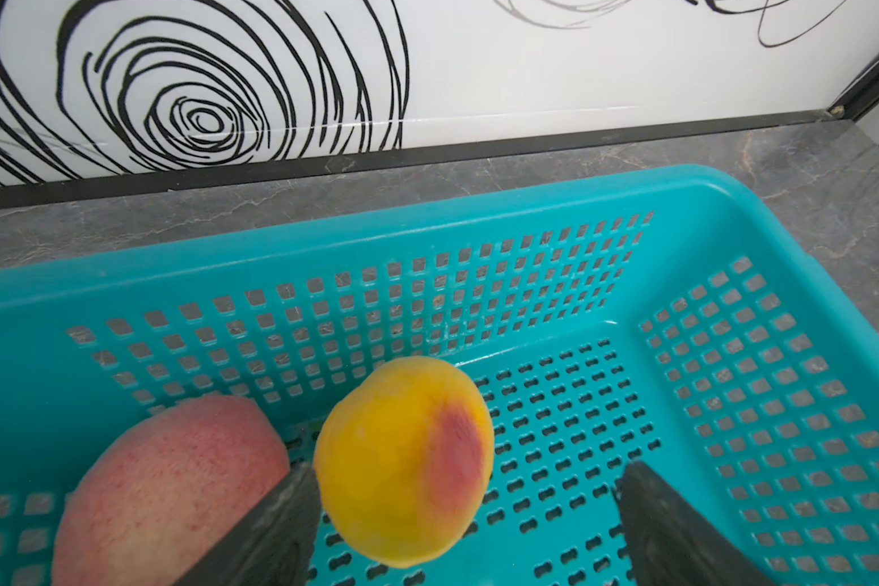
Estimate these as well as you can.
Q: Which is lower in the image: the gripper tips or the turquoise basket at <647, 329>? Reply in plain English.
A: The gripper tips are lower in the image.
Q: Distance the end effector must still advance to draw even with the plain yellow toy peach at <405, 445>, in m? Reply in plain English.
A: The fingertips would draw even with the plain yellow toy peach at <405, 445> after a forward move of 0.033 meters.
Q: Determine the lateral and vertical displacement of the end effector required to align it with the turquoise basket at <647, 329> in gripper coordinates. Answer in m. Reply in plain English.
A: To center the turquoise basket at <647, 329> on the tool axis, the gripper moves 0.119 meters to the right and 0.061 meters down.
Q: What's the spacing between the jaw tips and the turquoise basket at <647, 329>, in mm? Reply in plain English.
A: The gap between the jaw tips and the turquoise basket at <647, 329> is about 196 millimeters.
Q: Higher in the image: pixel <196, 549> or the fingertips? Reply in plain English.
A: In the image, the fingertips appear higher than pixel <196, 549>.
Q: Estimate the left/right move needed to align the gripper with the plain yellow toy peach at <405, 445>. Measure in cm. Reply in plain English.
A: The lateral move that lines the hand up with the plain yellow toy peach at <405, 445> is 2.2 centimeters to the left.
